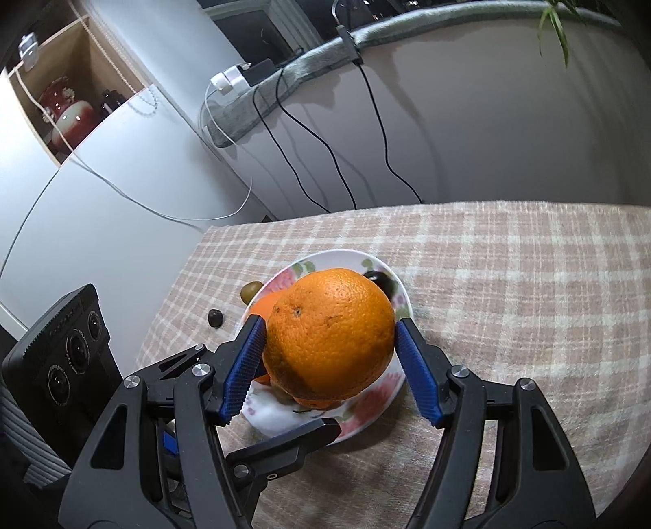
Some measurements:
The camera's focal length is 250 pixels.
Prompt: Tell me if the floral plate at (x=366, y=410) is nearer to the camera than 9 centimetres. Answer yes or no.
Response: no

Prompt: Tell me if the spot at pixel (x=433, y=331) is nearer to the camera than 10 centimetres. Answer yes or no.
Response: no

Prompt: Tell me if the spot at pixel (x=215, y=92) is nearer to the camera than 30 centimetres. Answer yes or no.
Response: no

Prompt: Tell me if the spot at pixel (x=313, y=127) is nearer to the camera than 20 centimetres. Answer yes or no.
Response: no

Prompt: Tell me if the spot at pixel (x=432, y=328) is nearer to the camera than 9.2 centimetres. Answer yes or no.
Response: no

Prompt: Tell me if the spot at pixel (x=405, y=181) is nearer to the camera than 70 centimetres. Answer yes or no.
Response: yes

